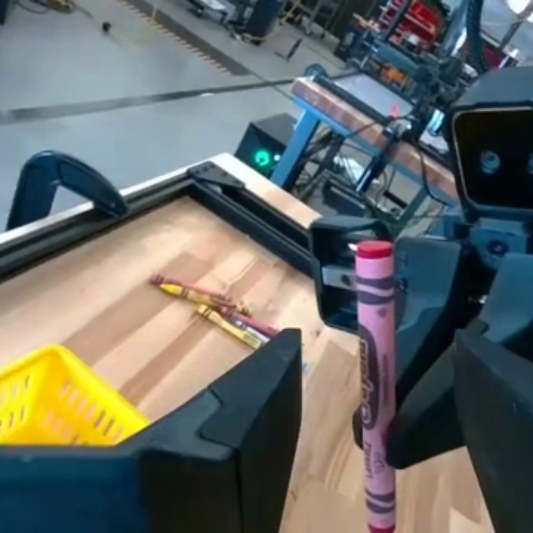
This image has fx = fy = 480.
Question: Gripper needs to go left or right to reach the yellow bin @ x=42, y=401? Tell me briefly.
Answer: Left, I think.

Question: How far ahead along the tool axis is the crayon @ x=373, y=250 from the TCP? Tell me briefly.
Answer: About 6 mm, forward only.

Question: Tell me whether the yellow bin is above or below the gripper axis in the wrist view, and how far. Tell me briefly.
Answer: Jog 114 mm down.

Question: Which way and how far, horizontally and vertically, to line the fingers up with the crayon @ x=373, y=250? Reply in plain English.
Answer: 2 mm to the left and 23 mm up to line up with the crayon @ x=373, y=250.

